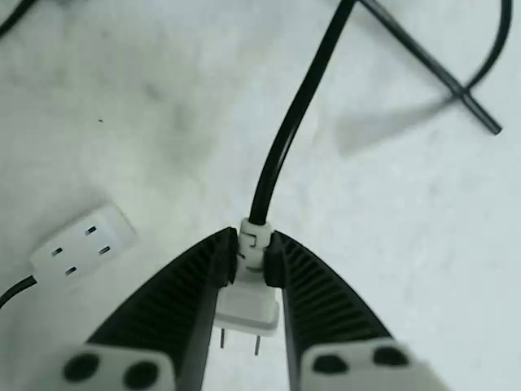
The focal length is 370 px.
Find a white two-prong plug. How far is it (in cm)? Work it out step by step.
Position in the image: (248, 309)
Edge pixels: (243, 332), (266, 223)
Size in the image = √((266 − 243)² + (332 − 223)²) = 111 px
True size ≈ 4.3 cm
Distance = focal length × true size ÷ size in the image = 370 × 4.3 ÷ 111 = 14.3 cm
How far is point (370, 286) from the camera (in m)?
0.221
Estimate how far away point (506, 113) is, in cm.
19.9
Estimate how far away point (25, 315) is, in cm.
22.9
